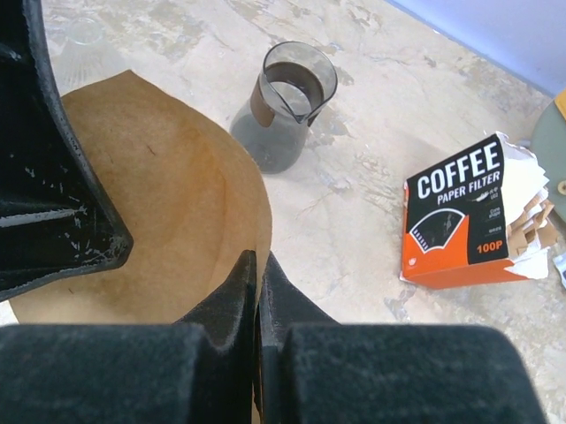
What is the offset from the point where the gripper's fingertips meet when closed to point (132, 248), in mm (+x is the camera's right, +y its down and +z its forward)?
(-51, -3, 3)

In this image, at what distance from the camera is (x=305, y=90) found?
391mm

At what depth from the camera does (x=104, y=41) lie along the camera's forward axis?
17.63 inches

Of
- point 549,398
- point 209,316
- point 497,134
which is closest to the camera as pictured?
point 209,316

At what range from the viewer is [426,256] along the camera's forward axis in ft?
1.424

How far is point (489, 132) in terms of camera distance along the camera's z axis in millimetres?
591

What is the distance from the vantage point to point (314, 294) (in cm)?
42.6

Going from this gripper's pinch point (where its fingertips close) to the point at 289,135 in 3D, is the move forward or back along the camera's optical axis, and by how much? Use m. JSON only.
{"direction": "forward", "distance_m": 0.245}

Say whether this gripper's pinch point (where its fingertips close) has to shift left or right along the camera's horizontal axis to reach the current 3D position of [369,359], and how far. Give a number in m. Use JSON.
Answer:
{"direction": "right", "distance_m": 0.018}

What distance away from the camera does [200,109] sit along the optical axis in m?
0.457

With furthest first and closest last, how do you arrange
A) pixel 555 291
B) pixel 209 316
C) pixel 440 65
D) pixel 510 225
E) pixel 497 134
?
pixel 440 65
pixel 555 291
pixel 497 134
pixel 510 225
pixel 209 316

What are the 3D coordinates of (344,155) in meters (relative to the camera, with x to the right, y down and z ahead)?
(0.078, -0.072, 0.498)

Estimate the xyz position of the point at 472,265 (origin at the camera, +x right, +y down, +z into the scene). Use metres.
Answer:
(0.181, 0.051, 0.377)

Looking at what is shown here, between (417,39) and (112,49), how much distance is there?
0.452 m

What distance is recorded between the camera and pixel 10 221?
0.306 ft

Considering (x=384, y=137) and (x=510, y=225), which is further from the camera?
(x=384, y=137)

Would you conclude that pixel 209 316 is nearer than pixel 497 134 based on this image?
Yes

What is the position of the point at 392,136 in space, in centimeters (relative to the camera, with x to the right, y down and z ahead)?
(14.7, -10.3, 53.2)

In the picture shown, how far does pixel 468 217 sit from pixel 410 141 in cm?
17.3

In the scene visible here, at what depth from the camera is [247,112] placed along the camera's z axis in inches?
15.89

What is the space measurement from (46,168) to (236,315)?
2.54 inches

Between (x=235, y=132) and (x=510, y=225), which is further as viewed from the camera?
(x=235, y=132)

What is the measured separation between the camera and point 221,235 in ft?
0.510

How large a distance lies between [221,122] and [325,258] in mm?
203

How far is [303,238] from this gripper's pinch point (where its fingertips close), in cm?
29.7

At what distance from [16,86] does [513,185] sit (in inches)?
15.83

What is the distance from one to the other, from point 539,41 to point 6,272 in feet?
2.529
